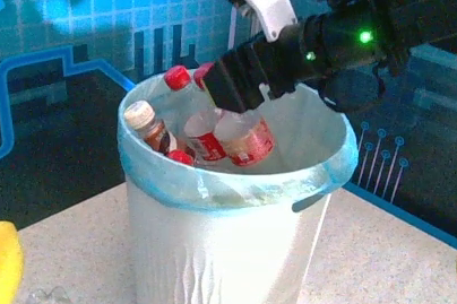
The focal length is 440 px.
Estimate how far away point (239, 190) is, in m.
0.391
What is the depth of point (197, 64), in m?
0.890
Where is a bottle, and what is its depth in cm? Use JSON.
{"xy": [139, 115], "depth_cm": 48.4}
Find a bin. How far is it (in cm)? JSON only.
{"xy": [223, 241], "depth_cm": 42.0}
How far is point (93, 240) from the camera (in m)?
0.704
